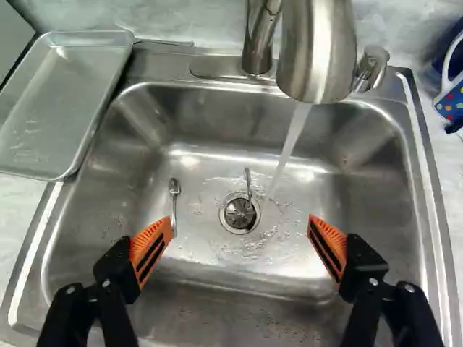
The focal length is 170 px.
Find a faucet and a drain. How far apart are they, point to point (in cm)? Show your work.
Faucet: pixel (319, 71), depth: about 10.4 cm
Drain: pixel (239, 213), depth: about 46.6 cm
Gap in the image plane: about 16.2 cm
Depth gap = 46.6 - 10.4 = 36.2 cm
Straight-line distance = sqrt(gap in the image plane^2 + depth gap^2) = sqrt(16.2^2 + 36.2^2) = 39.7 cm
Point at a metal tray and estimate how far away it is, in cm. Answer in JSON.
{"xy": [53, 97], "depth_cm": 31.7}
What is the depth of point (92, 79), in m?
0.325
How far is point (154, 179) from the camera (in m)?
0.458
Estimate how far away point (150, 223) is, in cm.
44.0
